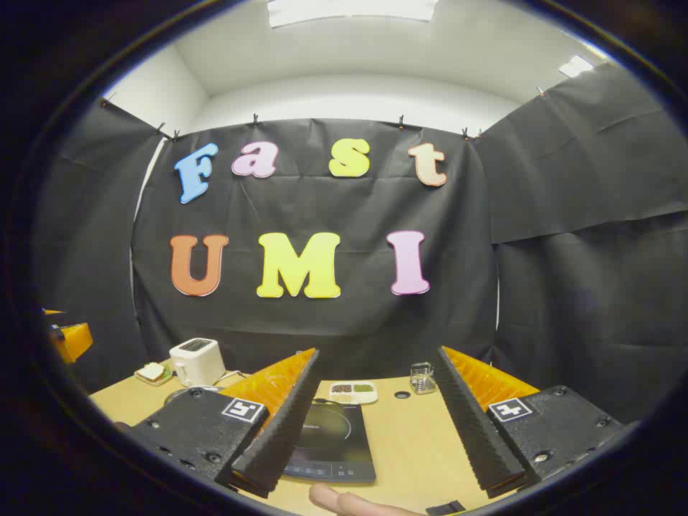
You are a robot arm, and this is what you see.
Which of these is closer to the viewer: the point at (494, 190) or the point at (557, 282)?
The point at (557, 282).
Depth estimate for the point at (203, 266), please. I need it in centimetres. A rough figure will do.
94 centimetres.
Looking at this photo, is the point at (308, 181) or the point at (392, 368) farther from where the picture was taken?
The point at (308, 181).
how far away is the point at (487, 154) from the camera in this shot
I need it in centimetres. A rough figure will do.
97 centimetres.
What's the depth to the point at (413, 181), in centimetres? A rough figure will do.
105 centimetres.
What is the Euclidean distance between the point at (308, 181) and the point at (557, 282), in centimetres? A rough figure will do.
121 centimetres.
